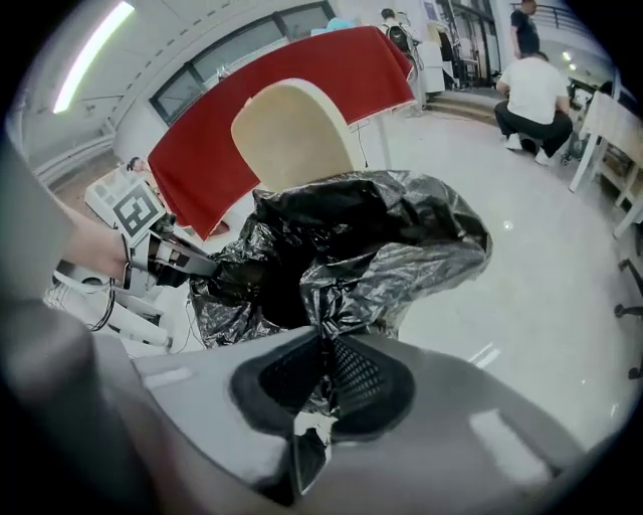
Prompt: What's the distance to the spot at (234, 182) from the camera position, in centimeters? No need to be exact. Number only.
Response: 42

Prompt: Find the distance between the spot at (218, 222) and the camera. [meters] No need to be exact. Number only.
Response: 0.48

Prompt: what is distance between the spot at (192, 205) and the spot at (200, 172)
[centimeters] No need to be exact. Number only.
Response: 12

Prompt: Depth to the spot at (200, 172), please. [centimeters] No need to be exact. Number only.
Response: 36

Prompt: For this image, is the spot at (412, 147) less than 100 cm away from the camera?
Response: yes

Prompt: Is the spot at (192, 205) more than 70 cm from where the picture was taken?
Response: no

